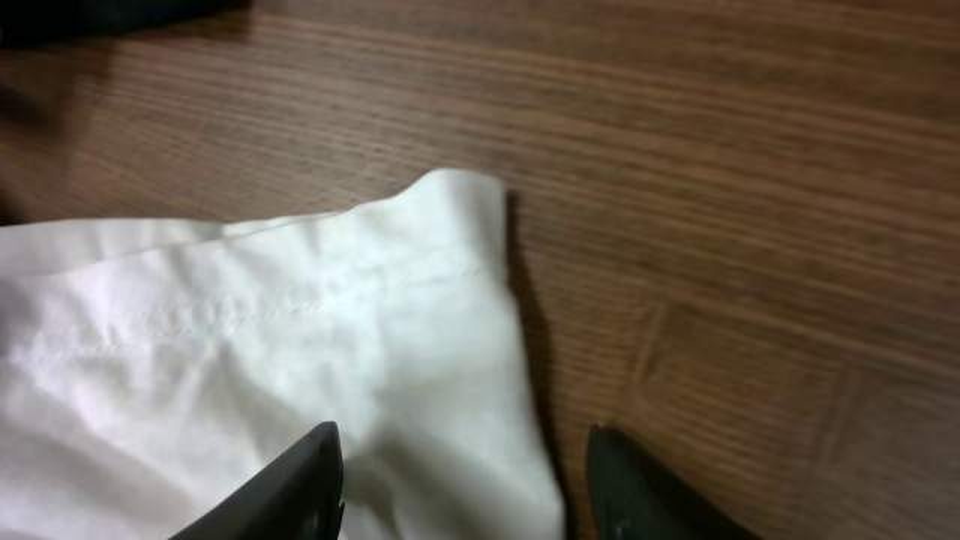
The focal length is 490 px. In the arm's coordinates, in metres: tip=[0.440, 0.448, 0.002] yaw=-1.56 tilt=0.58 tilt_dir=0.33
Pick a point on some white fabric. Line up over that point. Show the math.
White fabric: pixel (201, 336)
Where the gripper would land: (477, 443)
Error right in the image ≈ -0.068 m
Error up in the image ≈ 0.021 m
Image right, in the arm's axes = (cos(yaw), sin(yaw)) = (cos(-1.56), sin(-1.56)) = (0.011, -1.000)
Image up, in the arm's axes = (-sin(yaw), cos(yaw)) = (1.000, 0.011)
Move = error right × image right + error up × image up = -0.068 × (0.011, -1.000) + 0.021 × (1.000, 0.011) = (0.020, 0.068) m
Goal = tip + move = (0.440, 0.448) + (0.020, 0.068) = (0.460, 0.516) m
Length of the move = √(0.020² + 0.068²) = 0.071 m
Lined up before the move (within 0.02 m)? 0.071 ≥ 0.02, so no
